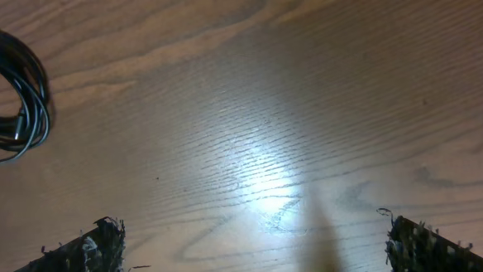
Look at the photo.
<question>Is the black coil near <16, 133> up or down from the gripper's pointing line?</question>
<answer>Down.</answer>
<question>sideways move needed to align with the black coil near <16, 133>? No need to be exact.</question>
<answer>25 cm to the left.</answer>
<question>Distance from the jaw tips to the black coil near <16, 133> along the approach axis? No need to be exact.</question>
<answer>~19 cm.</answer>
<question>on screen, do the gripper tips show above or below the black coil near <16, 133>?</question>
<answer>Below.</answer>
